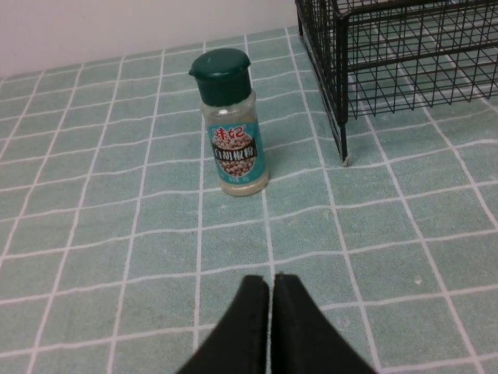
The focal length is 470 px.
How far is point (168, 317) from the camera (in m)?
0.276
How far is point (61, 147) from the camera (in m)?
0.425
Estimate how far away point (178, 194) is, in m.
0.357
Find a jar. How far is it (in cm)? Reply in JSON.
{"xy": [232, 121], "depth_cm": 30.3}
